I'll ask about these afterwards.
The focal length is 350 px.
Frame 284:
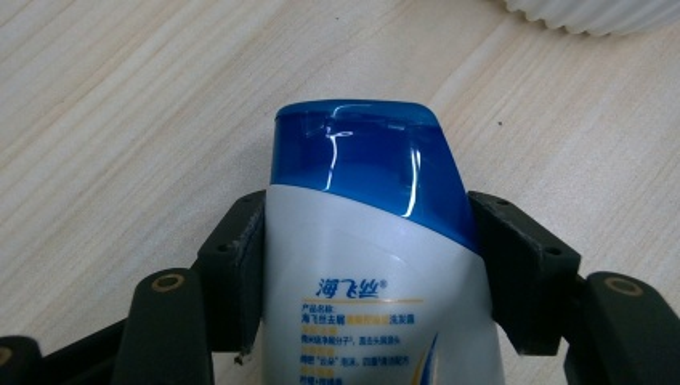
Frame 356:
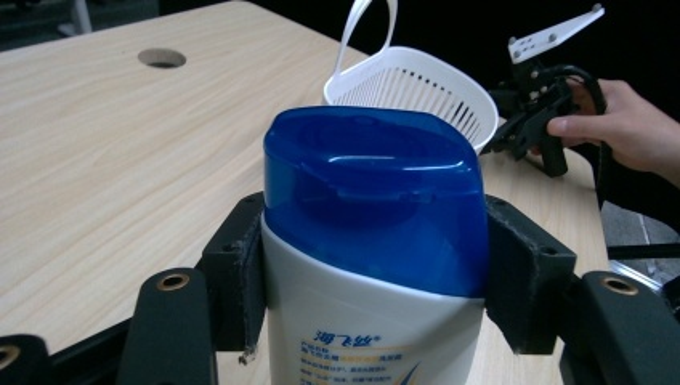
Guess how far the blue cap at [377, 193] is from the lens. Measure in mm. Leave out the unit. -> 68
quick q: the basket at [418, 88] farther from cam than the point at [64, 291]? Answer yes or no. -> Yes.
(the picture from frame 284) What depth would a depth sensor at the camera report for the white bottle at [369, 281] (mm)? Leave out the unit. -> 69
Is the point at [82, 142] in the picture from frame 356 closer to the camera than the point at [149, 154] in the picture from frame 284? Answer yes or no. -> No.
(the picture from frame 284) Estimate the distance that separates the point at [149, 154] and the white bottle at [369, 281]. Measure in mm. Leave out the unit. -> 87
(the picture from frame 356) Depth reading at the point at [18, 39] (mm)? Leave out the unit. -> 1419
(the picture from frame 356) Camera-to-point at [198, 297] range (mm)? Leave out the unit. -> 61
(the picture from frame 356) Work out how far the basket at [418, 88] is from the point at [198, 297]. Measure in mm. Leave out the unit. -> 306
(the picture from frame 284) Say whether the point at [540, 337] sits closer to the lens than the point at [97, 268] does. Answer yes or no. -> Yes.
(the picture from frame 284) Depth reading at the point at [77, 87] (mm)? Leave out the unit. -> 117
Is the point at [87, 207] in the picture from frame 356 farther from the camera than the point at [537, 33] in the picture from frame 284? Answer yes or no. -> Yes.
